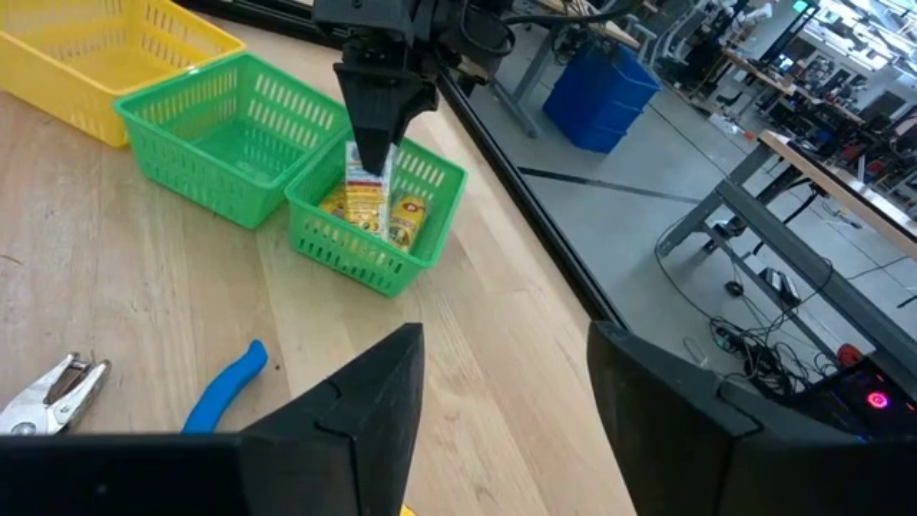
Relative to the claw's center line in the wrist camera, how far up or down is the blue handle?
down 3.6 inches
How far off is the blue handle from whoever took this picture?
approx. 9.3 inches
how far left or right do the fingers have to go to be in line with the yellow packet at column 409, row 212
left 2.2 inches
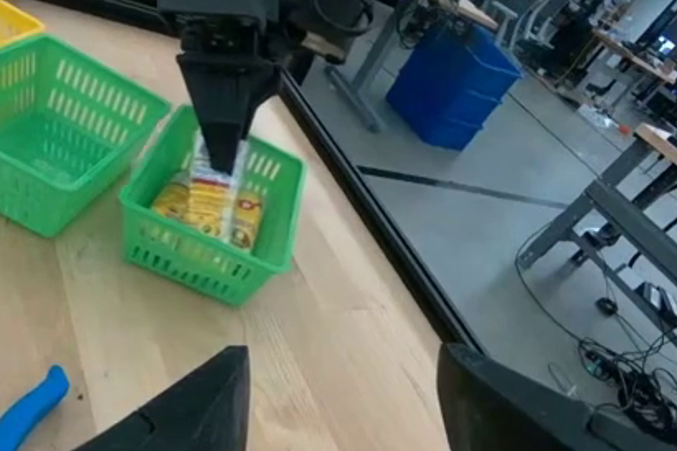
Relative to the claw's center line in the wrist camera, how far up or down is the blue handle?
down 3.5 inches
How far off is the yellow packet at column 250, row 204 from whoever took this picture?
approx. 16.7 inches
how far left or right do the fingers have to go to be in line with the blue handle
left 5.2 inches
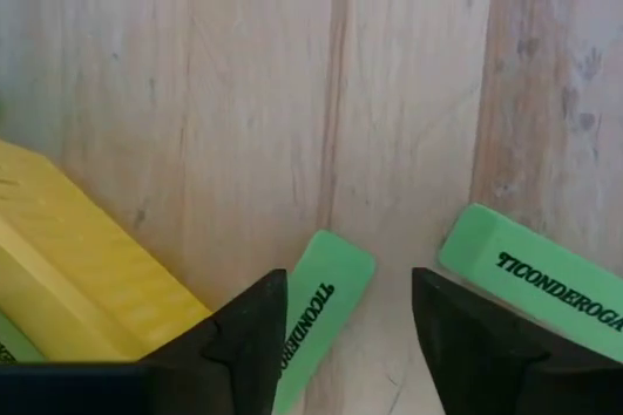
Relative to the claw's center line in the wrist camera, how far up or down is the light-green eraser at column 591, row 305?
down 0.3 inches
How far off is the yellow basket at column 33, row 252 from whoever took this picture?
approx. 3.7 inches
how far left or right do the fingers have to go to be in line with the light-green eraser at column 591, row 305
right 2.9 inches
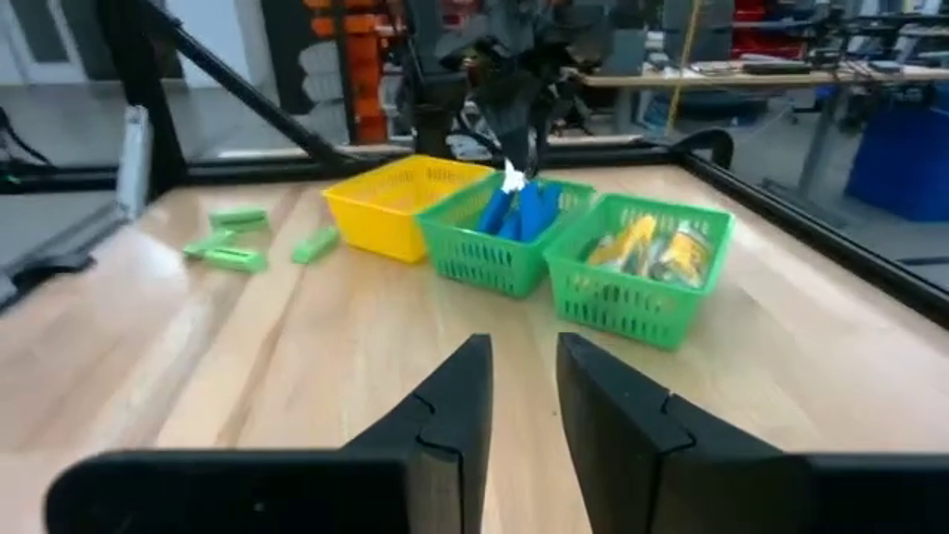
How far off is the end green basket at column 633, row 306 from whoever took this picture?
approx. 12.8 inches
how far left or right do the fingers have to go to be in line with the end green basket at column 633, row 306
right 3.7 inches
